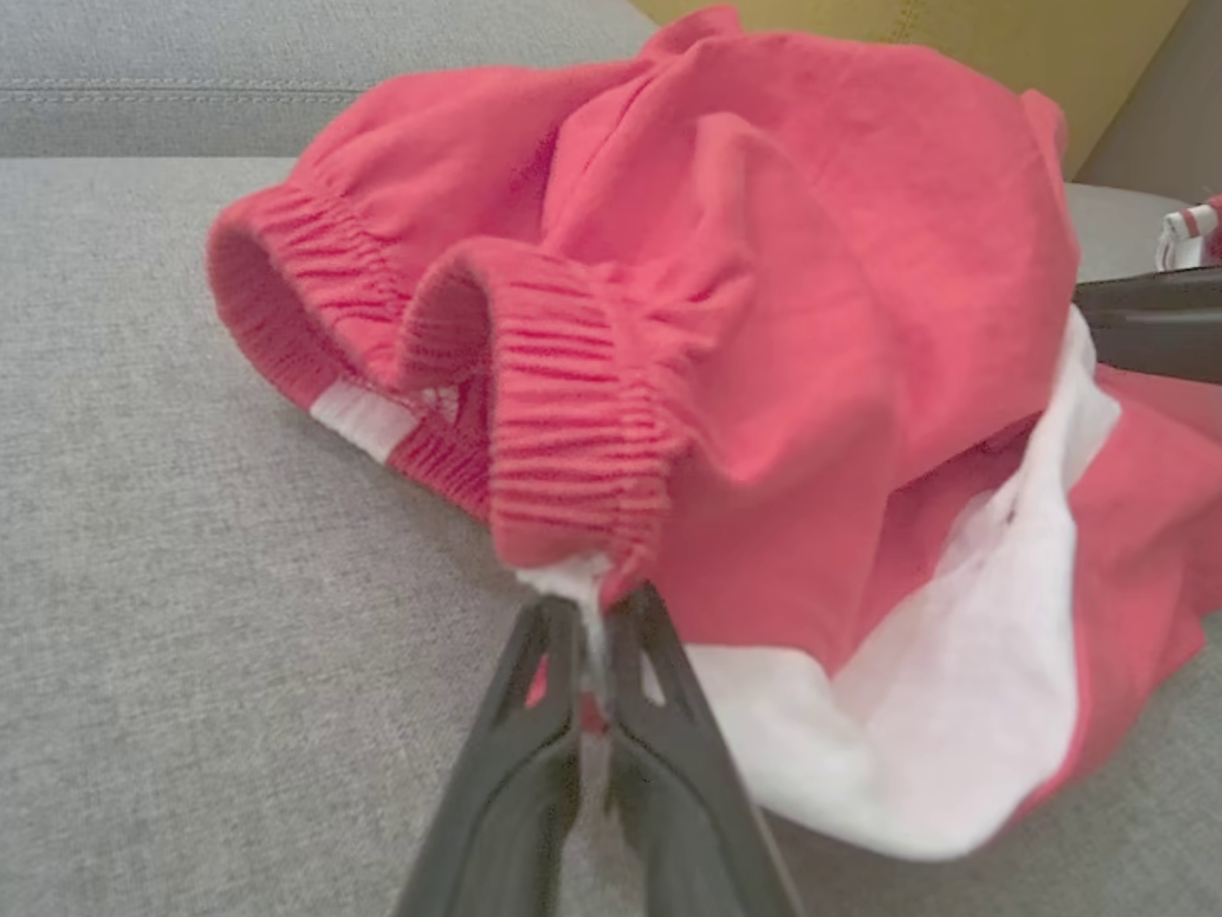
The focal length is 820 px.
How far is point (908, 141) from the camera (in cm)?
16.7
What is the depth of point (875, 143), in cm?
16.7
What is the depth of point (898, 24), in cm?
51.7
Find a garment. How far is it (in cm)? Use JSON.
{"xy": [981, 563], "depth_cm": 14.0}
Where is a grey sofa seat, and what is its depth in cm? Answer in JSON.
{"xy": [56, 20], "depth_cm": 37.4}
